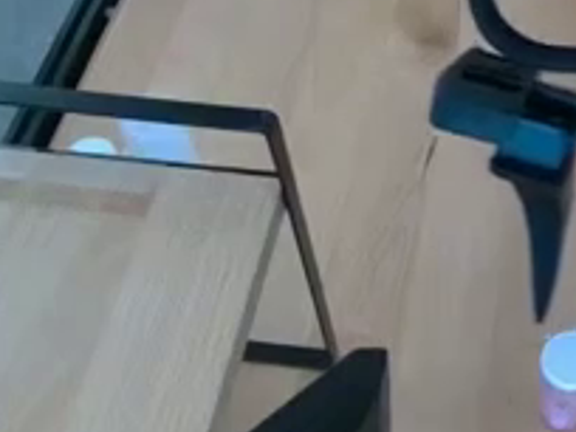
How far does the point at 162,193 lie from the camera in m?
0.37

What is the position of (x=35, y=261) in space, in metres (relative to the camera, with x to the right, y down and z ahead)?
(-0.091, 0.017, 0.359)

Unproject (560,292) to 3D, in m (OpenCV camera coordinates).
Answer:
(0.146, 0.041, 0.469)

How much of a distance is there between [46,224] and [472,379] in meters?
0.22

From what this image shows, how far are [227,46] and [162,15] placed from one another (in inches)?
2.24

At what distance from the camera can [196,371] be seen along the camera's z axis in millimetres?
319

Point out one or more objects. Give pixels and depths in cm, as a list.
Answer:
- pink bottle (571,376): 38.2 cm

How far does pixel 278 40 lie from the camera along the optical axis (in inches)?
23.99

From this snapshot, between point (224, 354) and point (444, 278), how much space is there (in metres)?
0.20

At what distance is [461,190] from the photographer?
20.34 inches

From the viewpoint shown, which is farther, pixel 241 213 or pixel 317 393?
pixel 241 213

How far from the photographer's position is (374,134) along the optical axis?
0.55 meters

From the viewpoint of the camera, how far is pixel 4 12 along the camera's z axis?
1914 mm

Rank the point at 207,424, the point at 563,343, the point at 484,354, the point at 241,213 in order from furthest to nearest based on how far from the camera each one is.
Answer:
the point at 484,354
the point at 563,343
the point at 241,213
the point at 207,424

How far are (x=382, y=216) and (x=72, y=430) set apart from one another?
9.75 inches

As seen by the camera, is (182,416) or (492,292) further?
(492,292)

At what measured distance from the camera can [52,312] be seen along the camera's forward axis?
0.34 m

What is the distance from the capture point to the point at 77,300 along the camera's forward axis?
345 mm
